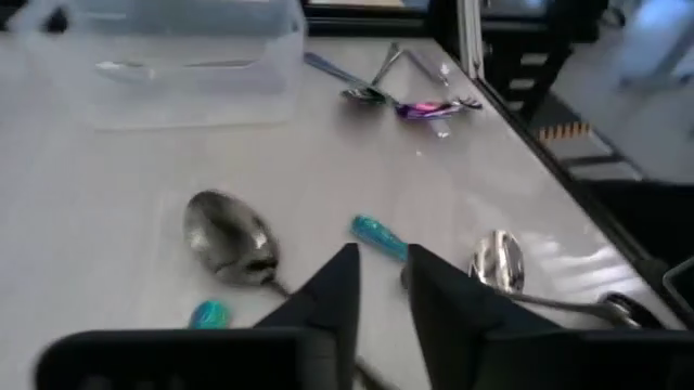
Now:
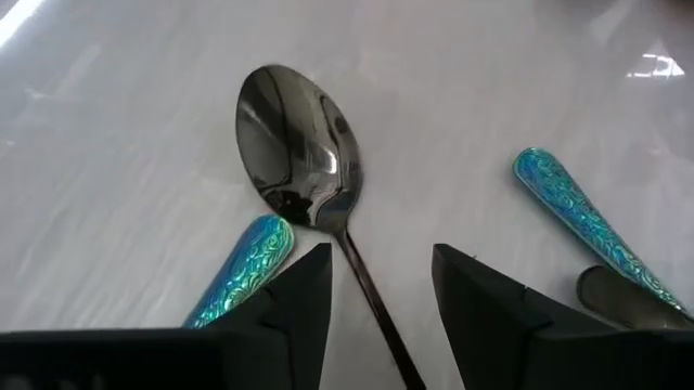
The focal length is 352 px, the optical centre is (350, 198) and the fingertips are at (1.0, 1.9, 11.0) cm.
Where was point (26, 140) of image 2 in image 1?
out of view
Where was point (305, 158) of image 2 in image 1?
[244, 243]
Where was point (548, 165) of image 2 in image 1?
[372, 222]
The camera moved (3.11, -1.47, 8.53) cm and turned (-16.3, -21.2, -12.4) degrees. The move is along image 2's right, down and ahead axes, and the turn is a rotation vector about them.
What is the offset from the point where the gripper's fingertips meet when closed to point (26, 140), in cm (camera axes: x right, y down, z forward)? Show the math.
Same point in image 1: out of view, so can't triangulate
Depth by eye ≈ 16.8 cm
Right of the camera ≈ -15.7 cm
Down from the camera ≈ -2.8 cm
Offset = (right, down, depth) − fingertips = (-15.7, -2.8, 16.8) − (1.0, 1.9, 11.0) = (-16.7, -4.7, 5.8) cm
If I closed now, would that point be between the fingertips? no
